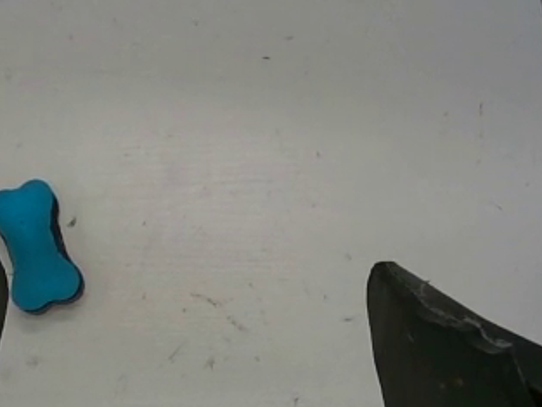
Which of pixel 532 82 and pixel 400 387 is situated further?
pixel 532 82

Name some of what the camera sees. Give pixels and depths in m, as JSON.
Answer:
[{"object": "eraser", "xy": [37, 246], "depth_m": 0.370}]

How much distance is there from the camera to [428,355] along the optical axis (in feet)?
0.371

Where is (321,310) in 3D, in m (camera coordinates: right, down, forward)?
(0.028, 0.062, 0.399)

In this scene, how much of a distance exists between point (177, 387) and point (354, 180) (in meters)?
0.163

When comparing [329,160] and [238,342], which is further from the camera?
[329,160]

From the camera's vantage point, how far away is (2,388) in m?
0.365

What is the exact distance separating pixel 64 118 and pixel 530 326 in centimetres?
30.8

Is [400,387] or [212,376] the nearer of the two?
[400,387]

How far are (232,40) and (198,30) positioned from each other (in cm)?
2.4

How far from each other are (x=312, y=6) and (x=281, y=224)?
0.155 meters

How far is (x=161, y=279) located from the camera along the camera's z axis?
39.3cm

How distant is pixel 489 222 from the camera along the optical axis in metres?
0.428

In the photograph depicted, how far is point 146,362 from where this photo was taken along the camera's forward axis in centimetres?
37.9

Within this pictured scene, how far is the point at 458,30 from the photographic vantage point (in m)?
0.467

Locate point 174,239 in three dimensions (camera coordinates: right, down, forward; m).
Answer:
(-0.058, 0.022, 0.401)

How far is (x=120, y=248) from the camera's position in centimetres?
39.6

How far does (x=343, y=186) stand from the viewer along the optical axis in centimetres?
42.4
